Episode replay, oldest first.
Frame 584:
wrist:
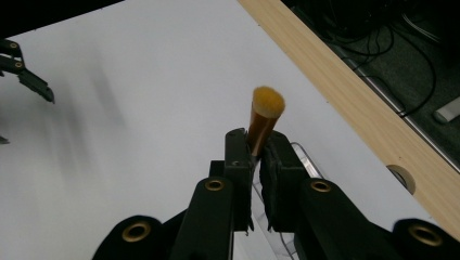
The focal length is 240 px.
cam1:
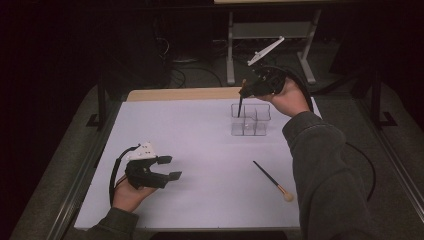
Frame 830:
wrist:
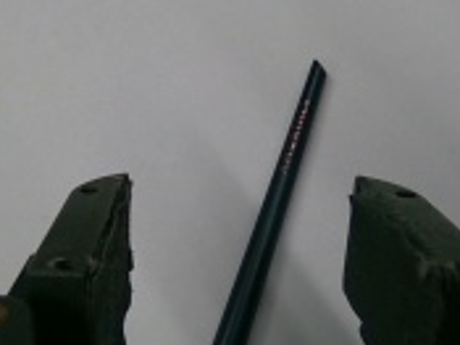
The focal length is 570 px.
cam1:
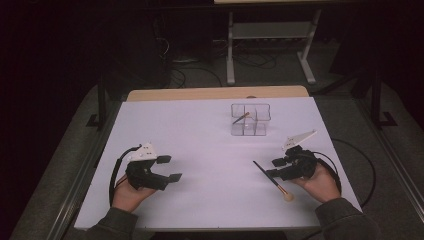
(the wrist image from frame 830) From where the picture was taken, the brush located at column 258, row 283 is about 150 mm away.
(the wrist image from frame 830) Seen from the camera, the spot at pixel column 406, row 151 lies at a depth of 161 mm.
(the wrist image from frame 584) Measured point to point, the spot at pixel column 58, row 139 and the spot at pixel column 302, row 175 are 396 mm apart.
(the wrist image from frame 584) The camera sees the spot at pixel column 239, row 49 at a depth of 425 mm.
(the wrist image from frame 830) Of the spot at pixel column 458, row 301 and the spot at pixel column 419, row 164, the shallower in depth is the spot at pixel column 458, row 301.
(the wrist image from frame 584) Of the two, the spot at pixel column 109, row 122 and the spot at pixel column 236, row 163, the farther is the spot at pixel column 109, row 122.
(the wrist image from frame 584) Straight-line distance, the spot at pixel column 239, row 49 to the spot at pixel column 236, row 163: 381 mm.
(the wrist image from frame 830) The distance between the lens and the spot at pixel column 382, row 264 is 87 mm.
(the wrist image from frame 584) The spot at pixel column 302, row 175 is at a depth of 74 mm.
